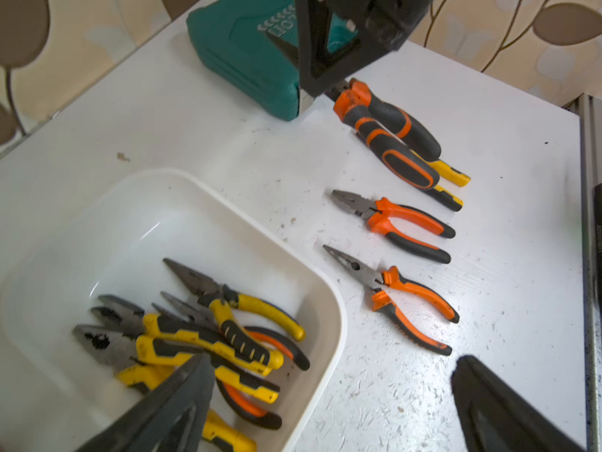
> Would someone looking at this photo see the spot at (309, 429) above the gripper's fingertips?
No.
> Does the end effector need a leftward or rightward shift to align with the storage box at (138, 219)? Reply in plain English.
Left, I think.
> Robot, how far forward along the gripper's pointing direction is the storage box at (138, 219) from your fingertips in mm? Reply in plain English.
179 millimetres from the fingertips.
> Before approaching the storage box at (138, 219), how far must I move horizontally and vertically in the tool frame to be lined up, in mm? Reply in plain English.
Move the gripper 208 millimetres to the left and 29 millimetres down.
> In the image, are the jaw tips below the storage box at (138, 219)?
Yes.
